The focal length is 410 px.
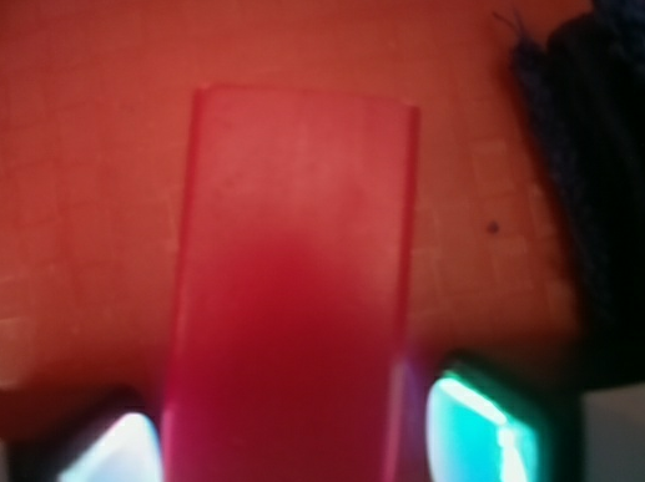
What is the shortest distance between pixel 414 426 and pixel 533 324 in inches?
1.01

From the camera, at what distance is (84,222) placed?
6.2 centimetres

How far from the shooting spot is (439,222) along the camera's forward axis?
0.221ft

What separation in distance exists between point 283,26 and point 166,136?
0.085 feet

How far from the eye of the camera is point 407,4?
0.227 feet

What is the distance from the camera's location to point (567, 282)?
0.225 feet

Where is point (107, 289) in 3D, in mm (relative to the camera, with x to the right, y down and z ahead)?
(-34, 8, 62)

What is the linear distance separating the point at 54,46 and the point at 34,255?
0.035 meters

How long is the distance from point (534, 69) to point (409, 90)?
2.0 centimetres

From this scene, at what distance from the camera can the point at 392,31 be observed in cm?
6.9

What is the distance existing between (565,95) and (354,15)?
36 mm

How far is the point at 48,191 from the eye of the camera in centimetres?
6.2

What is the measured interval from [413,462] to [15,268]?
0.233 feet

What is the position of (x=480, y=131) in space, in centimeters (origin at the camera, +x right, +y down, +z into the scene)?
(2.6, -1.8, 6.9)

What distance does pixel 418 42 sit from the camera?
0.069 meters

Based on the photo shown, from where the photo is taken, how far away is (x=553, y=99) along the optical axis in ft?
0.217

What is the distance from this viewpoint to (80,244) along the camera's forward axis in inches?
2.43

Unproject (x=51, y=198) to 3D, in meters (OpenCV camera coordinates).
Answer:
(-0.043, -0.007, 0.062)
